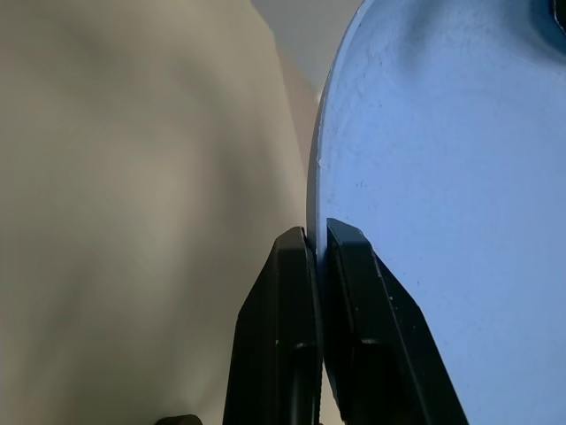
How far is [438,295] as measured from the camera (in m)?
0.119

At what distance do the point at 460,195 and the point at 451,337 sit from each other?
52mm

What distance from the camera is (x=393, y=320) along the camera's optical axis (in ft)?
0.208

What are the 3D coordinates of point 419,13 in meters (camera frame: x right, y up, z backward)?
(0.049, 0.069, -0.119)

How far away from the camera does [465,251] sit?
12.7 cm

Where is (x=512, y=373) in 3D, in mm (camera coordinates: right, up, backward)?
(85, -59, -126)

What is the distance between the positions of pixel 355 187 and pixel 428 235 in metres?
0.035

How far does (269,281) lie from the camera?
0.070m

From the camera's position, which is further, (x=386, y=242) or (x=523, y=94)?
(x=523, y=94)

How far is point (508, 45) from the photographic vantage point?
5.75 inches

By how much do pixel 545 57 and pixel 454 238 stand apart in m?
0.100

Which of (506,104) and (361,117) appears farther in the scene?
(506,104)

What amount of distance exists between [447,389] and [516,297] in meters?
0.101

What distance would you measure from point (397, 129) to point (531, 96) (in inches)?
3.16

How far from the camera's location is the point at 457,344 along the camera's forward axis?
0.393 feet

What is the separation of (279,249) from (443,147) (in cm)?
8.8

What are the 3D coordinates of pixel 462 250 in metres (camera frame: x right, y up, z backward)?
(0.068, -0.014, -0.127)

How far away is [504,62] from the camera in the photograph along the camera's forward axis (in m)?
0.146

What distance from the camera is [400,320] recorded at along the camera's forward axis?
6.4cm

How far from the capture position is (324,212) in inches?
3.14
